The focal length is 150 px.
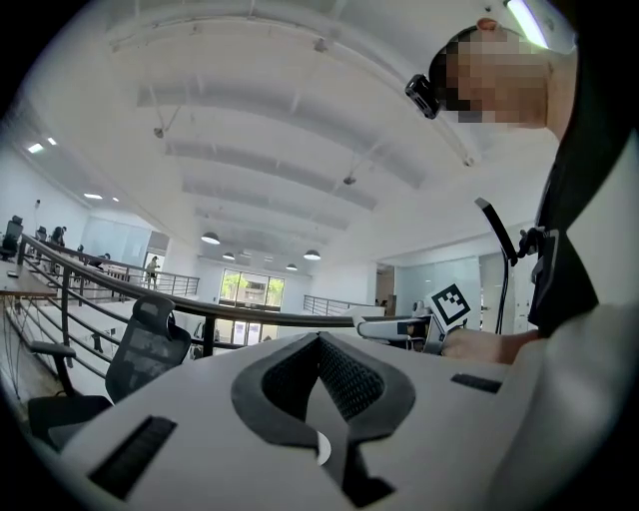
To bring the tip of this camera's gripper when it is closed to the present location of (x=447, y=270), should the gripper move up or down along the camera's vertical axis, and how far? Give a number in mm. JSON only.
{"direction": "down", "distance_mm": 363}

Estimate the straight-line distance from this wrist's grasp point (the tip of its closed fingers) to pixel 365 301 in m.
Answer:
4.644

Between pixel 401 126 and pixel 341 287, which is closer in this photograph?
pixel 401 126

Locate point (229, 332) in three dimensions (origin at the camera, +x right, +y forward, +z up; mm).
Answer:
(-4889, 7008, -4125)

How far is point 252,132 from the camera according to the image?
2.252m

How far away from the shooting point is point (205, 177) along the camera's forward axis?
3384 mm

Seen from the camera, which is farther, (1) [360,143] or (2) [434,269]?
(2) [434,269]

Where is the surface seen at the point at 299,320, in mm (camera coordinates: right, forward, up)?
(-127, 904, -402)

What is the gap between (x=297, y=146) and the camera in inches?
101.17

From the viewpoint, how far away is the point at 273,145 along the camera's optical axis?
257.2 centimetres

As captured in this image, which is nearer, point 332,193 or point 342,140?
point 342,140

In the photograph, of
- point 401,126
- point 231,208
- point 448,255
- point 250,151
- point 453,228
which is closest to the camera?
point 401,126

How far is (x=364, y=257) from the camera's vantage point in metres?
4.353

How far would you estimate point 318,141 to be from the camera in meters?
2.421

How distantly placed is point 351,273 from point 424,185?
3.450m

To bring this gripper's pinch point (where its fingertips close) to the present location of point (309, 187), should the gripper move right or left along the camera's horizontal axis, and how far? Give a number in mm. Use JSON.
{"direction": "left", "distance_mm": 260}

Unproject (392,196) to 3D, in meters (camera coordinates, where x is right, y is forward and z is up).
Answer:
(1.926, 3.572, 1.601)

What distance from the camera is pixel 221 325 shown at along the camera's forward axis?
6841 millimetres

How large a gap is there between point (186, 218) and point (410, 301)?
27.577 ft

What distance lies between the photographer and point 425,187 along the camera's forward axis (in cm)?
275.9

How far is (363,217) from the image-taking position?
4.660m

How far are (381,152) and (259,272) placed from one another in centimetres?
664.2

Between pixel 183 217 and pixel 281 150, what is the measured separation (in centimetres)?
420.8

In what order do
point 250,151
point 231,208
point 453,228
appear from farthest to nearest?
point 231,208 > point 250,151 > point 453,228

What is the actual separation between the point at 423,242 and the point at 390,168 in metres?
1.640

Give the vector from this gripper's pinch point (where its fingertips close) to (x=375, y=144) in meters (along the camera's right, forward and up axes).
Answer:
(0.958, 2.028, 1.984)

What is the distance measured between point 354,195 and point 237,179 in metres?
3.238
